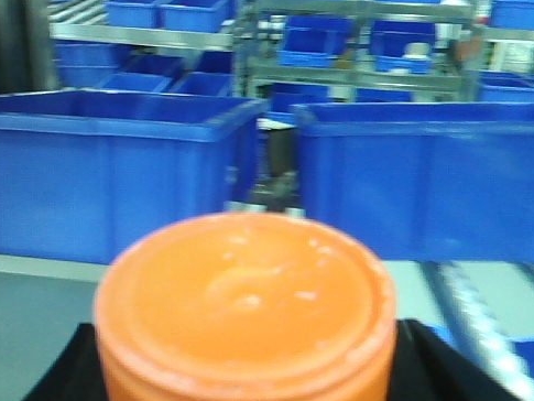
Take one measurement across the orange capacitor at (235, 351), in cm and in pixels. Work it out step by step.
Physical size ≈ 4.4 cm
Opposite edges: (98, 351), (394, 351)
Apparent size = 394 - 98 = 296 px
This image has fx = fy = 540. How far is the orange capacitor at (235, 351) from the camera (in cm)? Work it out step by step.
Depth = focal length · physical size / apparent size = 540 · 4.4 / 296 = 8.0 cm
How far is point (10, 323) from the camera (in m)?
0.470
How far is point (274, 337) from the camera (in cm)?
7.5
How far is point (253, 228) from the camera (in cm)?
9.9
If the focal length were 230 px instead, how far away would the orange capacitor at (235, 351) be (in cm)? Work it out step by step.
Depth = focal length · physical size / apparent size = 230 · 4.4 / 296 = 3.4 cm
